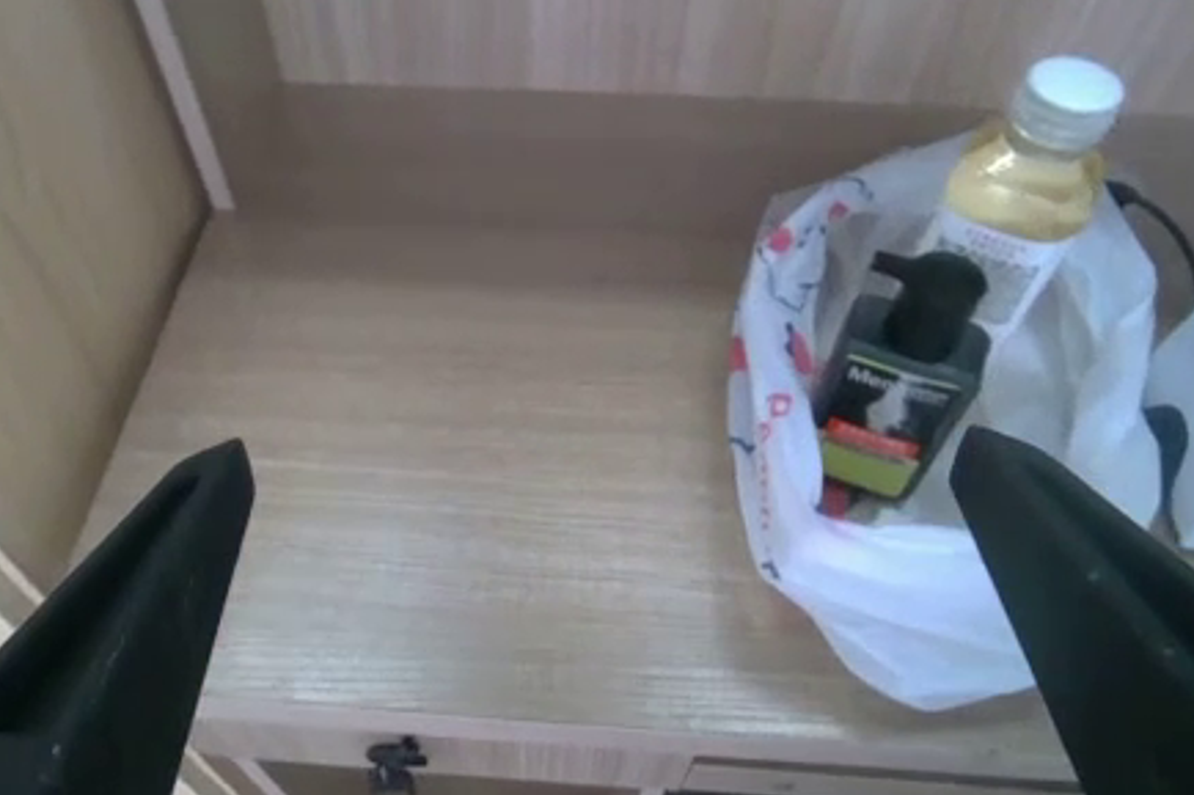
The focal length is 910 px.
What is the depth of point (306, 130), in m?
0.643
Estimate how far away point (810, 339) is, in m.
0.488
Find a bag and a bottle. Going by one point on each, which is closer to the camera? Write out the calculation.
Bag: at (889, 584), depth ≈ 36.2 cm
Bottle: at (903, 372), depth ≈ 40.1 cm
Depths: 36.2 < 40.1
Answer: bag
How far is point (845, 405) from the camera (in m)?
0.433
